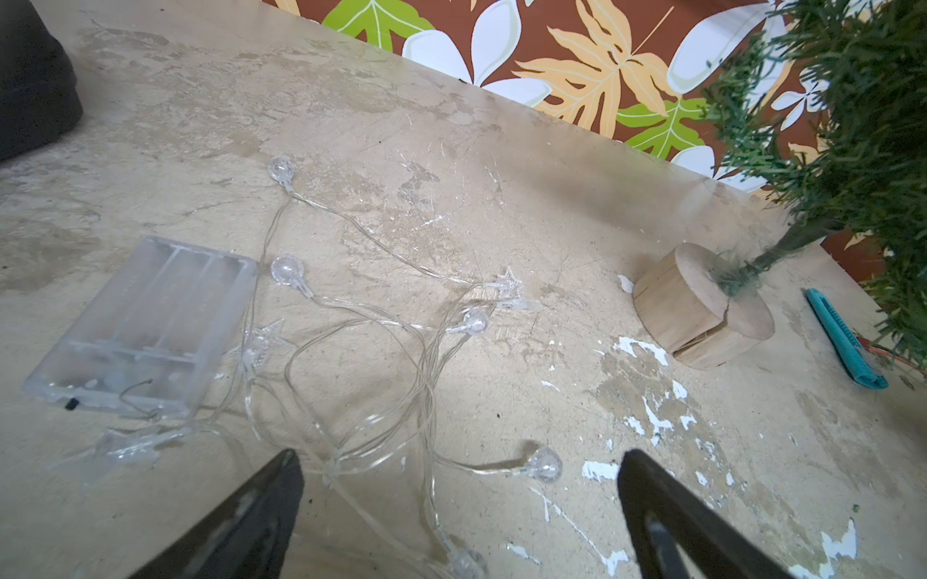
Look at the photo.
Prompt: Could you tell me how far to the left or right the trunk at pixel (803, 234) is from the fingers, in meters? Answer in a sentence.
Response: The sideways correction needed to align the end effector with the trunk at pixel (803, 234) is 0.232 meters to the right.

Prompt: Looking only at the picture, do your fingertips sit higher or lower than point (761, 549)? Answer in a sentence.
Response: In the picture, the fingertips appear higher than point (761, 549).

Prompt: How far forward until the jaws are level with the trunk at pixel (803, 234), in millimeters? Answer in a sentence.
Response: The gripper's remaining advance to be level with the trunk at pixel (803, 234) is 148 millimeters.

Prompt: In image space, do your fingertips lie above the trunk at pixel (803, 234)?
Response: No.

